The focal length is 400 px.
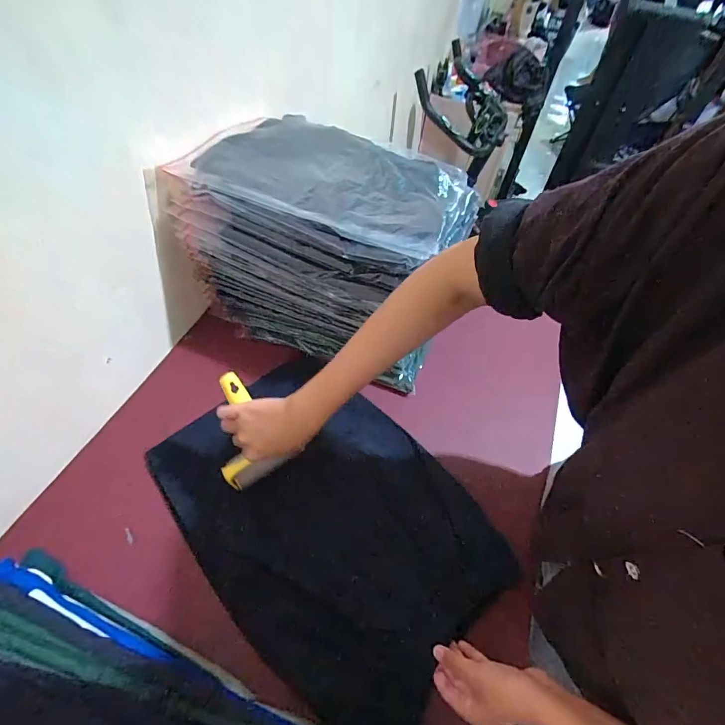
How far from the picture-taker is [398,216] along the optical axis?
51.4 centimetres

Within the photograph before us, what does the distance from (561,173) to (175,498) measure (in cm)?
238.5

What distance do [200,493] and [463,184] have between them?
606 millimetres

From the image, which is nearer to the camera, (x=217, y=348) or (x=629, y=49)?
(x=217, y=348)

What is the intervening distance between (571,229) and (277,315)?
1.631 ft

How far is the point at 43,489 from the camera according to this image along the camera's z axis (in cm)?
53.6

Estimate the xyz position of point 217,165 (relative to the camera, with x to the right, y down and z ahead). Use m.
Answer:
(-0.193, -0.263, 0.533)

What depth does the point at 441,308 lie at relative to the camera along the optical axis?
39.4cm

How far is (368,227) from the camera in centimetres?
48.7

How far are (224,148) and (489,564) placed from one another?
66.4cm

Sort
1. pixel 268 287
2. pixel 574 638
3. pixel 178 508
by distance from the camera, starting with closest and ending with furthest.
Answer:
pixel 574 638 → pixel 178 508 → pixel 268 287

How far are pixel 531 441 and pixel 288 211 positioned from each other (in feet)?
1.880

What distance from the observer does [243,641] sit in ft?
1.493

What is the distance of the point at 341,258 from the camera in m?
0.506

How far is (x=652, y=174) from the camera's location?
0.711ft

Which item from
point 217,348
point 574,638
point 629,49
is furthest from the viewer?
point 629,49

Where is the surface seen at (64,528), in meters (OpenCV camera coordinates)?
(-0.385, 0.214, 0.517)

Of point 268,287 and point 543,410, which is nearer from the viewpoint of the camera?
point 268,287

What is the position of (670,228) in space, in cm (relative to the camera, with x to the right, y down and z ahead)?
(16.3, -7.0, 21.1)

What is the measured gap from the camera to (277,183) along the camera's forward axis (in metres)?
0.522

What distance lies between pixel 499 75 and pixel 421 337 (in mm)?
1751

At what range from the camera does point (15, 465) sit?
51.9 centimetres

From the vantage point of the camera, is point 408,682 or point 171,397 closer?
point 408,682
